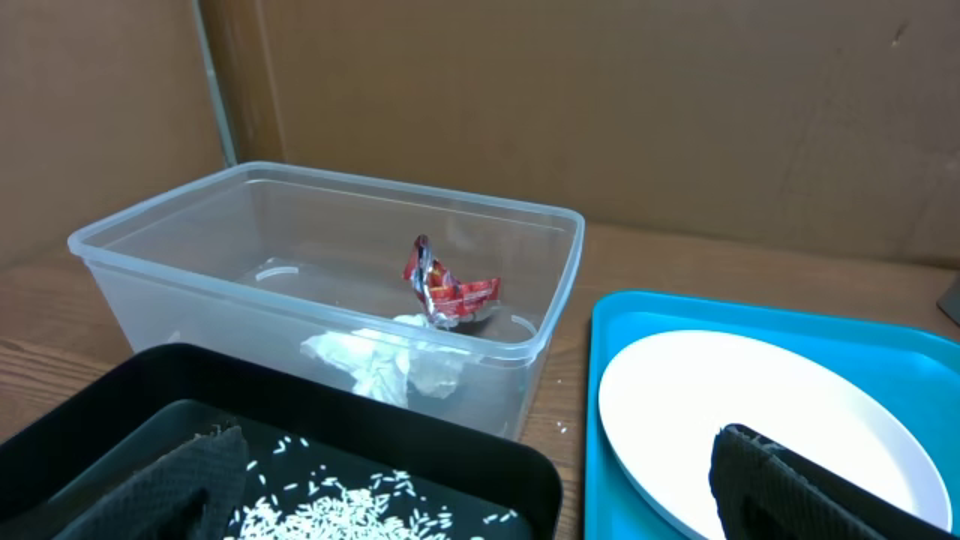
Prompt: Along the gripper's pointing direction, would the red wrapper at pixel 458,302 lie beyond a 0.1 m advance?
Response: yes

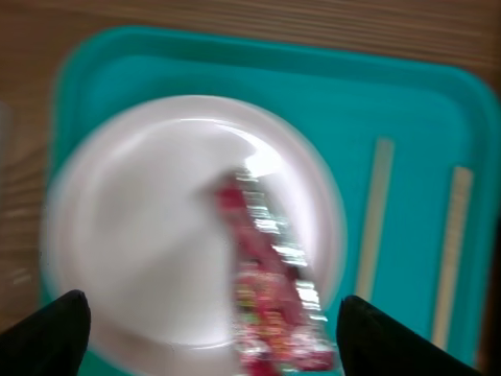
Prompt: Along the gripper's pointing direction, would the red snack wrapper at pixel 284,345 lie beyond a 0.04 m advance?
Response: yes

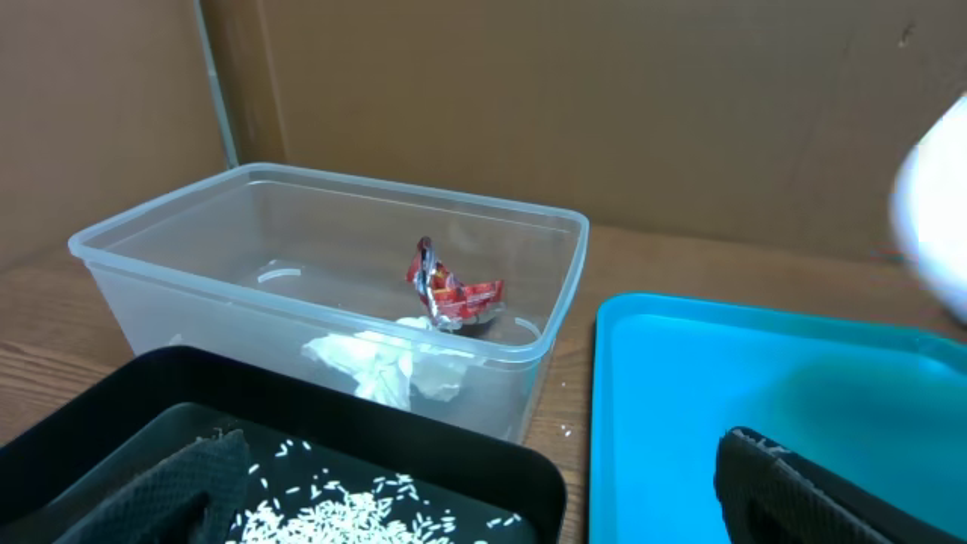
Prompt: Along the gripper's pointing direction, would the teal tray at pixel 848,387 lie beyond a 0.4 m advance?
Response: no

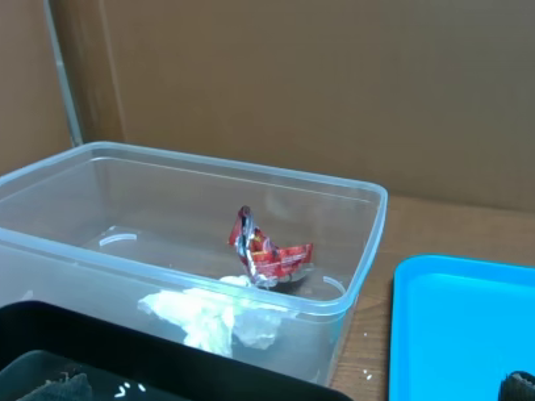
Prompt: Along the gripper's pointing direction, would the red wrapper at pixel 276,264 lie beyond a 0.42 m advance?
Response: no

